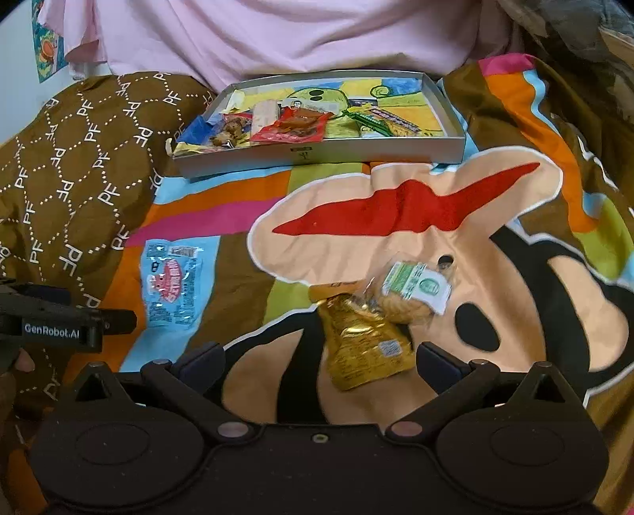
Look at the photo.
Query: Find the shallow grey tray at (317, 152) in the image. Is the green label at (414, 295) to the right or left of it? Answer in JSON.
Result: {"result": "right"}
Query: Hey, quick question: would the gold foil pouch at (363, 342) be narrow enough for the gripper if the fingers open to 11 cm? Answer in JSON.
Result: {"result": true}
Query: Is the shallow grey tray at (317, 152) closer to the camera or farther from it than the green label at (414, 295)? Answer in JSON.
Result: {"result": "farther"}
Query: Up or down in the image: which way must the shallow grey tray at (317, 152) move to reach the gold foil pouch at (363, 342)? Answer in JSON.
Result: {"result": "down"}
